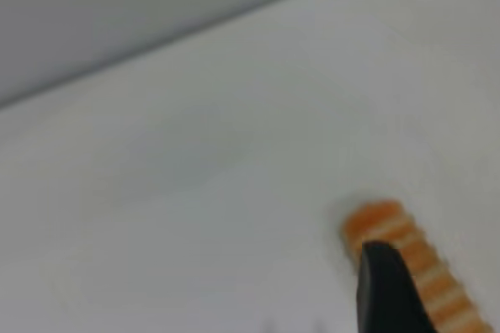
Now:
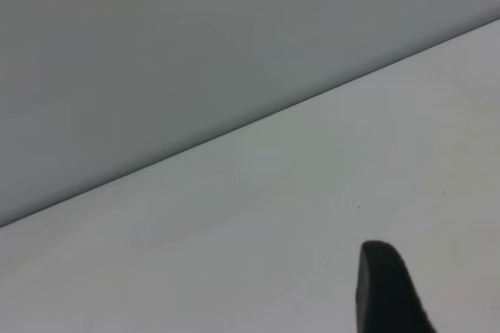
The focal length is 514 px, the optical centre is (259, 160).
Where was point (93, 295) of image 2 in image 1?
[93, 164]
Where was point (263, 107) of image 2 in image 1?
[248, 4]
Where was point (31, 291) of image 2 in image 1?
[36, 161]
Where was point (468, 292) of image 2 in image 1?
[420, 161]
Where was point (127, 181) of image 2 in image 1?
[121, 69]
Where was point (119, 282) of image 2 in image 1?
[117, 154]
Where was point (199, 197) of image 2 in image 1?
[188, 84]
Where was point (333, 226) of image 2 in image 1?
[308, 109]
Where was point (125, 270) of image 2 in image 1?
[121, 144]
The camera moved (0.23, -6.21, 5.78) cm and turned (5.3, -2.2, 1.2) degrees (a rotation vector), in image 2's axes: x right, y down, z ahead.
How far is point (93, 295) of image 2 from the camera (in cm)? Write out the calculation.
Match in image 1: (93, 164)
Lens distortion: small
Corrected for the turn = (93, 164) rotated by (-5.3, 2.2, -1.2) degrees = (114, 215)
Parallax in y = 215 - 295 = -80 px
Pixels from centre = 215 - 160 = 55 px
Depth = (focal length * move down - pixels from centre * move ahead) / parallax = (514 * (-6.21) - 55 * 5.78) / (-80) = (-3191.94 - 317.9) / (-80) = -3509.84 / (-80) = 43.9 cm
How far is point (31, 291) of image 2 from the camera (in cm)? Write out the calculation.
Match in image 1: (36, 161)
Lens distortion: small
Corrected for the turn = (36, 161) rotated by (-5.3, 2.2, -1.2) degrees = (59, 213)
Parallax in y = 213 - 291 = -78 px
Pixels from centre = 213 - 160 = 53 px
Depth = (focal length * move down - pixels from centre * move ahead) / parallax = (514 * (-6.21) - 53 * 5.78) / (-78) = (-3191.94 - 306.34) / (-78) = -3498.28 / (-78) = 44.8 cm
